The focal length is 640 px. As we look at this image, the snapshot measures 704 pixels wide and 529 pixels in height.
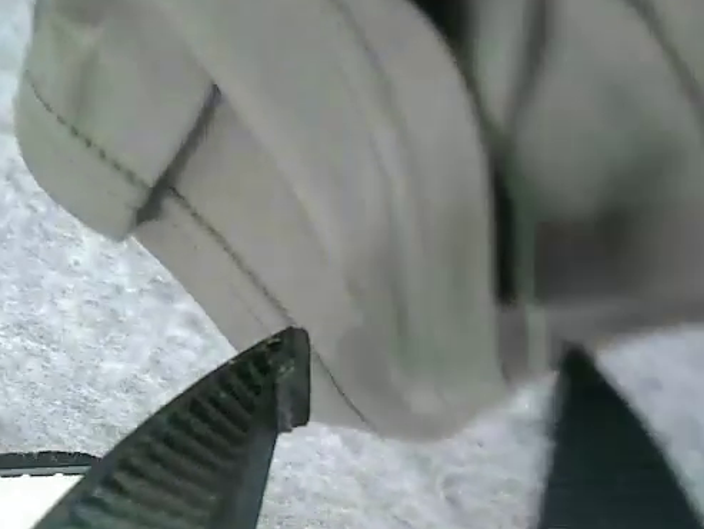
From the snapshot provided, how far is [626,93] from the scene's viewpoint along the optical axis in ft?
0.34

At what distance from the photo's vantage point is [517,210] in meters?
0.12

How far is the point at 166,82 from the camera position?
118 millimetres

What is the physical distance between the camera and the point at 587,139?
0.11 m

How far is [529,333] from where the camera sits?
0.13 m

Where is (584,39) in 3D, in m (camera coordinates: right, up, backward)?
(0.037, 0.036, -0.101)

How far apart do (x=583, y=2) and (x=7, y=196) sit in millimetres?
129

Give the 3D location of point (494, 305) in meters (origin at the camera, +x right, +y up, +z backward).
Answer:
(0.029, -0.008, -0.131)

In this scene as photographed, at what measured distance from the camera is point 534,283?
12.6cm

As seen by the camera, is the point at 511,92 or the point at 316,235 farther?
the point at 316,235

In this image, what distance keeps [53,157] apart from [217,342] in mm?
67

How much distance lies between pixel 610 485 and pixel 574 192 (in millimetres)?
50

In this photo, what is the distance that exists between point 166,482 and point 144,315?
0.285 ft

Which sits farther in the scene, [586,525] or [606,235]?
[606,235]

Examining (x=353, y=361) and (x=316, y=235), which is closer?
(x=316, y=235)

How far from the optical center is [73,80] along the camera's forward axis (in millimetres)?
115

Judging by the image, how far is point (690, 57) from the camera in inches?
3.99

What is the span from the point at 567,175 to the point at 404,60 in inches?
1.39

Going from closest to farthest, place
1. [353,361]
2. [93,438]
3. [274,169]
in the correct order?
[274,169] → [353,361] → [93,438]

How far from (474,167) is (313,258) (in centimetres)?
4.7

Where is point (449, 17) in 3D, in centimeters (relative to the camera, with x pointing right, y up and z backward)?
(1.5, 3.9, -10.1)

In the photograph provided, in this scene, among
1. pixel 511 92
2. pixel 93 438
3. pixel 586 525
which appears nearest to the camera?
pixel 586 525

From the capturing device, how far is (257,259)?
0.15m
